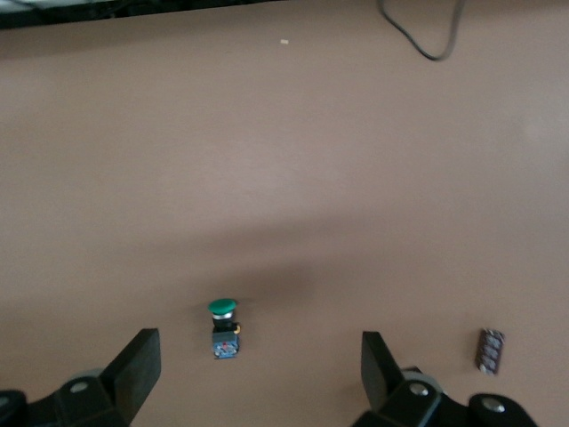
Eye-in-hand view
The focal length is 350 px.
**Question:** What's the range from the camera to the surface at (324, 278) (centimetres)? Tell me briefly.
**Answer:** Depth: 51.5 cm.

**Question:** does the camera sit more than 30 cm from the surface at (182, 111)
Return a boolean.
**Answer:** True

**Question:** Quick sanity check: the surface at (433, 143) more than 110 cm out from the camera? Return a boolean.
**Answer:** False

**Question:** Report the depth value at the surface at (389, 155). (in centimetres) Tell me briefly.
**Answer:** 50.8 cm or so.

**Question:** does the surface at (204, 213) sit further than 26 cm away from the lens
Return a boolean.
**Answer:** True

